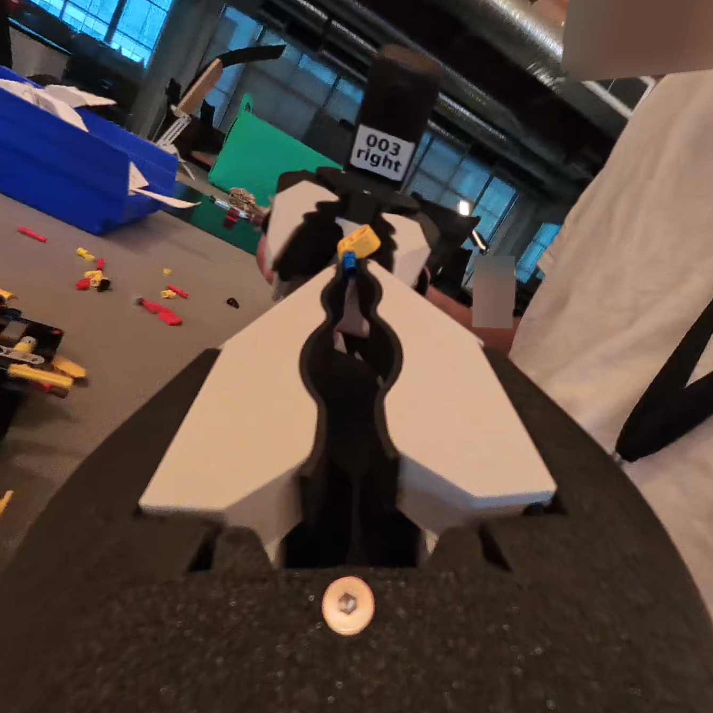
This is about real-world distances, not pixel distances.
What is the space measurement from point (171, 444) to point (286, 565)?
0.16 meters

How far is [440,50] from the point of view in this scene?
172.88 inches

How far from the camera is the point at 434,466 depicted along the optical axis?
7.2 centimetres

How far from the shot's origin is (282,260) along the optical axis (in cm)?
16.7

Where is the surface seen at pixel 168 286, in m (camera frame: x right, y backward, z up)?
(-0.198, -0.446, 0.078)

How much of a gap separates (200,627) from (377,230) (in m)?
0.21

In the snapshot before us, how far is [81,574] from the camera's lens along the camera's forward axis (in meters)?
0.06

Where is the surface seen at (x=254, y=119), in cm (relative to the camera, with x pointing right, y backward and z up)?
(-33.2, -131.0, 77.7)

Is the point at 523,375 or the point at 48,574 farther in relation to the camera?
the point at 523,375

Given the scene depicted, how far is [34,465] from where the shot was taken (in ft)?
0.67

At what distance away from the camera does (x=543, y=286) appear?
35.6cm

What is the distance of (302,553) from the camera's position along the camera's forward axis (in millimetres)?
223

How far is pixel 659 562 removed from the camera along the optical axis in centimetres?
6.2

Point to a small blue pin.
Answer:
(348, 261)

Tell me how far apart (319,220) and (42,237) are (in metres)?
0.33

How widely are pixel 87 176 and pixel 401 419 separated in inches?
19.88
